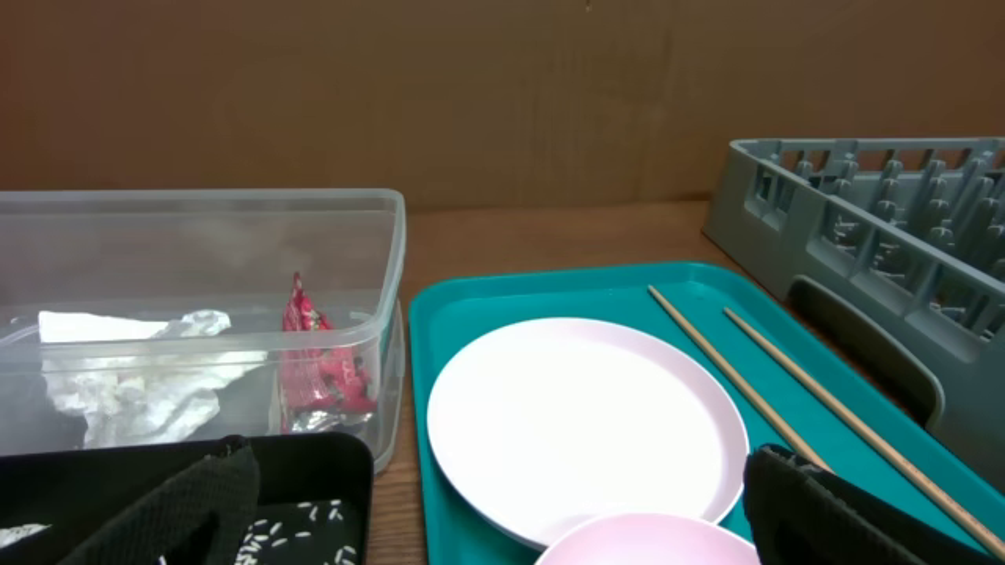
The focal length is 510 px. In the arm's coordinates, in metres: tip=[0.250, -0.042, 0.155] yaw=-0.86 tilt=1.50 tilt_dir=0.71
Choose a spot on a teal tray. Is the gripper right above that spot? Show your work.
Teal tray: at (465, 306)
Going straight down, the gripper lands: below the picture
Error right in the picture ≈ -0.026 m
Error up in the picture ≈ 0.296 m
Picture right, in the arm's axes = (cos(yaw), sin(yaw)) = (cos(-0.86), sin(-0.86)) = (0.652, -0.758)
Picture up, in the arm's axes = (-sin(yaw), cos(yaw)) = (0.758, 0.652)
Move = error right × picture right + error up × picture up = -0.026 × (0.652, -0.758) + 0.296 × (0.758, 0.652) = (0.207, 0.213) m
Goal = tip + move = (0.250, -0.042) + (0.207, 0.213) = (0.457, 0.171) m
Distance to move = √(0.207² + 0.213²) = 0.297 m
Lined up (within 0.02 m)? 0.297 ≥ 0.02, so no
